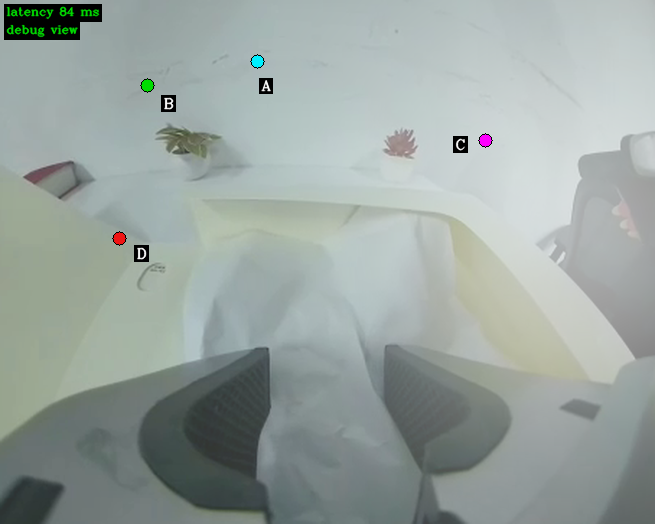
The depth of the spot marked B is 20.8 cm.
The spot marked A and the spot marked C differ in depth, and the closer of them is the spot marked A.
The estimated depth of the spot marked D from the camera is 14.4 cm.
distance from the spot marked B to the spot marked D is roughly 27.2 cm
